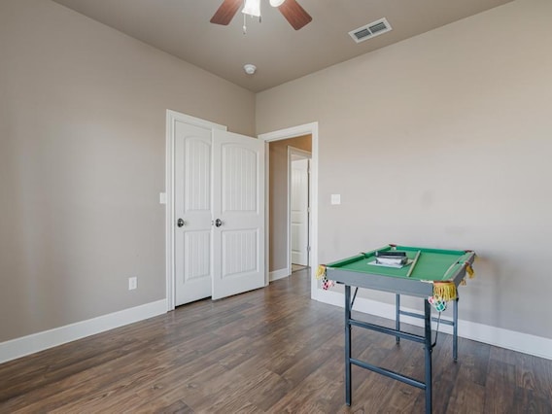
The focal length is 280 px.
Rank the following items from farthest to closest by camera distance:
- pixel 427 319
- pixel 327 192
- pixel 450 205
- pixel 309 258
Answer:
pixel 309 258
pixel 327 192
pixel 450 205
pixel 427 319

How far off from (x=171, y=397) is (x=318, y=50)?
3331 mm

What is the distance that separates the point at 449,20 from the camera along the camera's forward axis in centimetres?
248

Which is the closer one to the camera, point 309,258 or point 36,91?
point 36,91

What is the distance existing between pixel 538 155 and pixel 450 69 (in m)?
1.06

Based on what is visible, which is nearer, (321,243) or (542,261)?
(542,261)

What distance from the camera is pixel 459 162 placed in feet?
8.06

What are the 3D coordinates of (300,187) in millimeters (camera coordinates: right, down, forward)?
(495, -392, 5468)

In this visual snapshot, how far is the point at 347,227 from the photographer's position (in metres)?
3.21

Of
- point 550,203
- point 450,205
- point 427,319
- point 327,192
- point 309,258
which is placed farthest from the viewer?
point 309,258

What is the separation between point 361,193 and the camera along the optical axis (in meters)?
3.11

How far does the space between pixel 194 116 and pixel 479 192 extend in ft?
10.2

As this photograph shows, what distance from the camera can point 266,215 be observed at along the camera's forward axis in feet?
13.6

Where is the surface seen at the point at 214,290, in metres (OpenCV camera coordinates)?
(-0.75, 1.02, 3.47)

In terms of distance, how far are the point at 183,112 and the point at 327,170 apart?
1.85m

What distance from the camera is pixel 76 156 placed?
8.34 ft

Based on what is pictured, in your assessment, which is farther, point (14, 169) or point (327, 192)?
point (327, 192)

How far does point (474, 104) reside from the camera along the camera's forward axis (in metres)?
2.38

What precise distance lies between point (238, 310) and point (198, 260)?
2.59 ft

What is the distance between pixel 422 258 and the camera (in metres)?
2.12

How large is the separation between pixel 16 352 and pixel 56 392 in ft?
2.41

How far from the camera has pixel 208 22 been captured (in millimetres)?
2615

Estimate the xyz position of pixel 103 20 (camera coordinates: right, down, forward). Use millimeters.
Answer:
(-1584, -1716, 2647)
